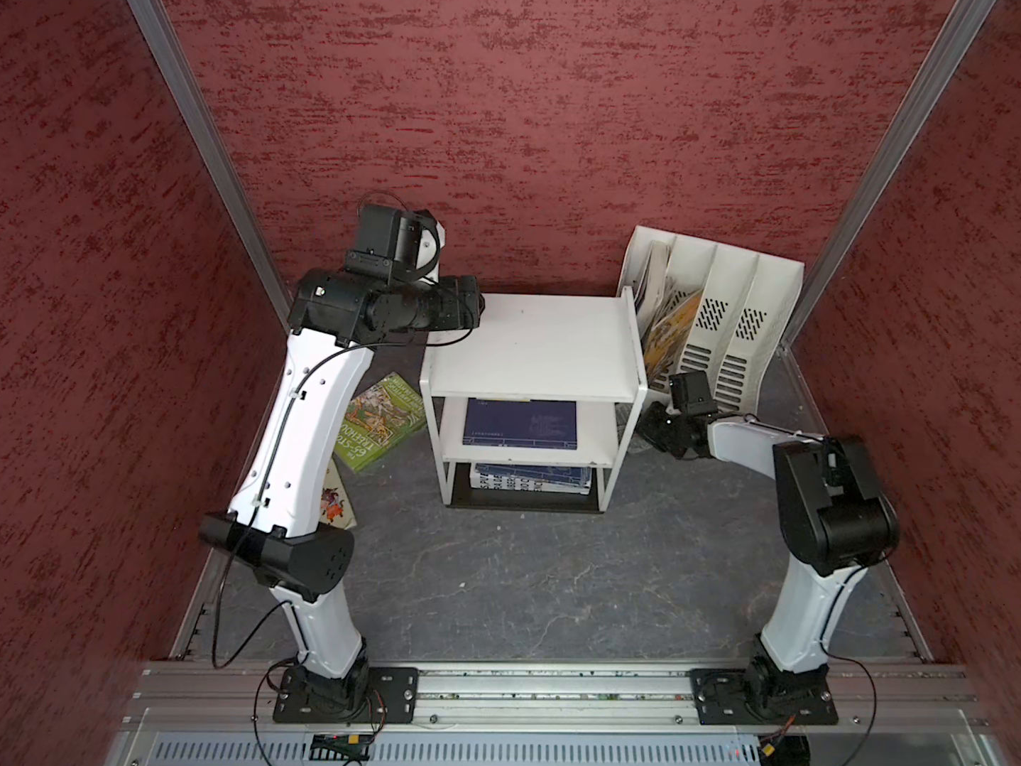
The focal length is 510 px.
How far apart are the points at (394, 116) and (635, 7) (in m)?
0.416
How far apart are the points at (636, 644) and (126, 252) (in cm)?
95.4
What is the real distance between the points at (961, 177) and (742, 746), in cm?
90.3
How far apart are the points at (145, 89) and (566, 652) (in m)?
1.070
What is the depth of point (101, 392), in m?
0.692
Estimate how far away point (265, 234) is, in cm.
106.0
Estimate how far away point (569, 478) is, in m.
0.911
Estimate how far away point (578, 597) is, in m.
0.847
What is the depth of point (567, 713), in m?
0.746
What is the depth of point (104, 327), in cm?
69.5
